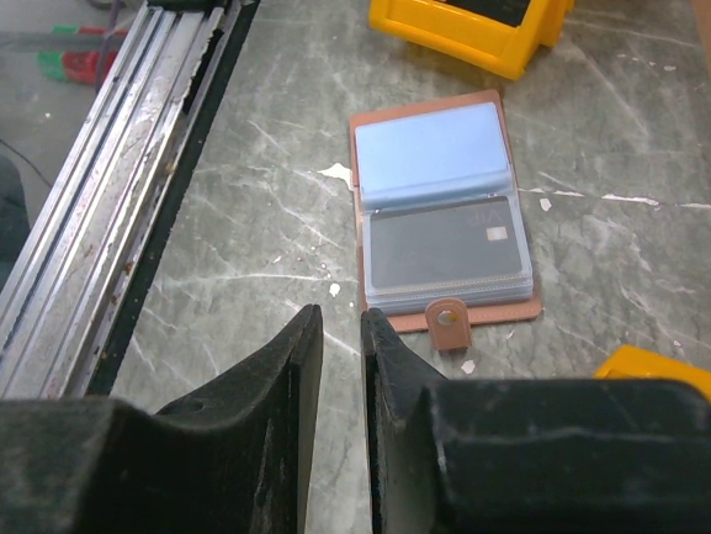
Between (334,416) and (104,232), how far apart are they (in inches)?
8.95

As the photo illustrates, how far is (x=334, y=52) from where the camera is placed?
1.254ft

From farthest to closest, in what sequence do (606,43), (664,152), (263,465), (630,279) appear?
(606,43)
(664,152)
(630,279)
(263,465)

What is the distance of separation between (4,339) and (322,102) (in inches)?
11.42

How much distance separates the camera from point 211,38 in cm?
41.9

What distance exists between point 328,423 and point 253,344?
7.0 cm

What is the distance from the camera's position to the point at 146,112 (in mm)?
403

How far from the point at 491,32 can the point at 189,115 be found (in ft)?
0.800

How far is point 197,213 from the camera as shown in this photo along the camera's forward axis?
1.165 ft

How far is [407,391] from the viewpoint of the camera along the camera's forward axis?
81 mm

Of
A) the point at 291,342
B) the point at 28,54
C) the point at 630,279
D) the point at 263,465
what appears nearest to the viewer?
the point at 263,465

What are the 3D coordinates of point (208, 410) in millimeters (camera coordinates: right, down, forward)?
(-22, 22, 73)

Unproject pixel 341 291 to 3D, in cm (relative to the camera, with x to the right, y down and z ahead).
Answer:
(-0.9, 1.5, 30.8)

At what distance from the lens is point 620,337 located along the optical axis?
0.863 ft

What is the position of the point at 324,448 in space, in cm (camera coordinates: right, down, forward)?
(-1.8, 10.3, 27.7)

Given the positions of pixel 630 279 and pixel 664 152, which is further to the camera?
pixel 664 152

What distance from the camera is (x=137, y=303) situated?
34.3 cm

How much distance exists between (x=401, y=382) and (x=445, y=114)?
0.892ft

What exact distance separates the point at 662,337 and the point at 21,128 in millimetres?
900

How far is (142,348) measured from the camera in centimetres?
32.5

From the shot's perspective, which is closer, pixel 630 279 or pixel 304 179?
pixel 630 279

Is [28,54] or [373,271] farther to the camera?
[28,54]

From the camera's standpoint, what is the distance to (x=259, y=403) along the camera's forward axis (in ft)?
0.250
